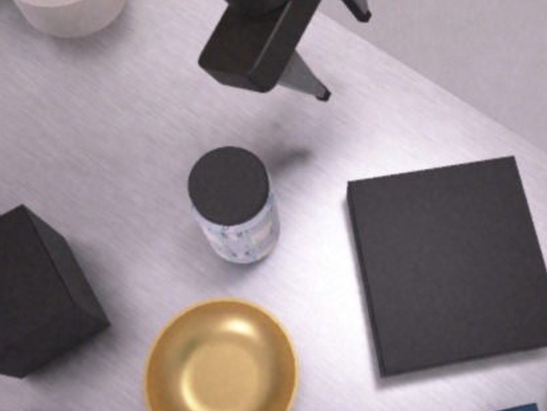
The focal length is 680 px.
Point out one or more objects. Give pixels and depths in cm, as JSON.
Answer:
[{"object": "box", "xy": [13, 294], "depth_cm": 49.4}]

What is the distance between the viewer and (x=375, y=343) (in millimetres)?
543

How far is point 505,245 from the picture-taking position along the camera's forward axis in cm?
53.3

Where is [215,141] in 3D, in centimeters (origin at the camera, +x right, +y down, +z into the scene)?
(-5.0, -5.7, 61.8)

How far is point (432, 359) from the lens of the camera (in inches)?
20.00

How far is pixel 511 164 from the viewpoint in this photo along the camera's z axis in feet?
1.821

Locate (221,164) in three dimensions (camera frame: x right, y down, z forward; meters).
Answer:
(-0.036, -0.029, 0.485)

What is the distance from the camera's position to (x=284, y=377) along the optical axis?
1.747 feet

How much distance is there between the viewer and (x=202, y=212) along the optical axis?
476 millimetres

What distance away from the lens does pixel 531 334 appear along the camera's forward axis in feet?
1.668

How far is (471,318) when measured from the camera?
516 millimetres
